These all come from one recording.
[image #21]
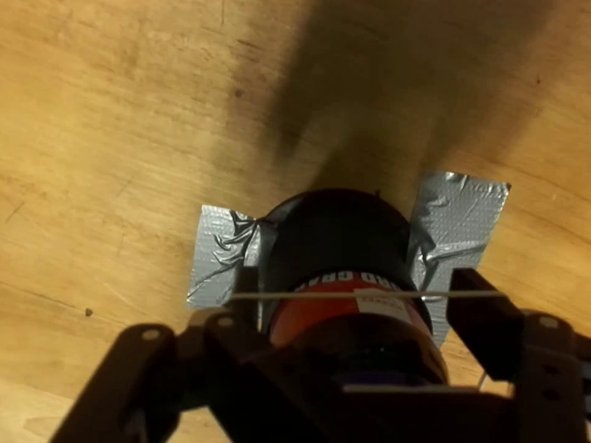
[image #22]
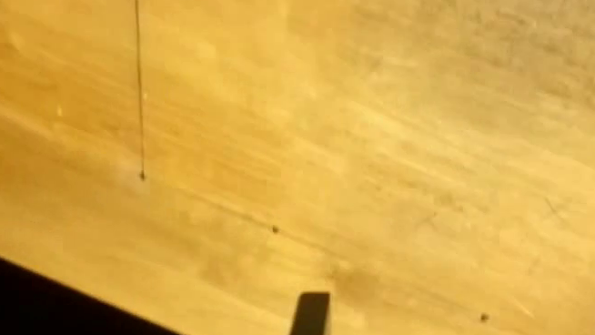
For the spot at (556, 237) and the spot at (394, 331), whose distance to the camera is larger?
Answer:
spot at (394, 331)
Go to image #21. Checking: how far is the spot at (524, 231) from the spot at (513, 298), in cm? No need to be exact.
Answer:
4
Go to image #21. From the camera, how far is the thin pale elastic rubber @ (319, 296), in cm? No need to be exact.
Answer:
18
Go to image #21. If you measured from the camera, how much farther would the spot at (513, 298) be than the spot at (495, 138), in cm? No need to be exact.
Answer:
4
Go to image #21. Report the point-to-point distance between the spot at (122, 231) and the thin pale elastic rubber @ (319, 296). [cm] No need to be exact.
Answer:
14
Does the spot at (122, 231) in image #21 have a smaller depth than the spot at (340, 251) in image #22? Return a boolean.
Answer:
True
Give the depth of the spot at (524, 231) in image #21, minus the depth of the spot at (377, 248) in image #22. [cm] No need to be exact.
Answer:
-11
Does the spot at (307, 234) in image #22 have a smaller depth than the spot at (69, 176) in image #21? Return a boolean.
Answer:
False
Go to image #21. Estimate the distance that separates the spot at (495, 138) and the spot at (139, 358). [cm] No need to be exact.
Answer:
21
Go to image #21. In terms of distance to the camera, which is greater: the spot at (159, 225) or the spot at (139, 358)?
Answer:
spot at (159, 225)
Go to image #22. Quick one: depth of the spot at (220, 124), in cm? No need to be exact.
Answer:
36
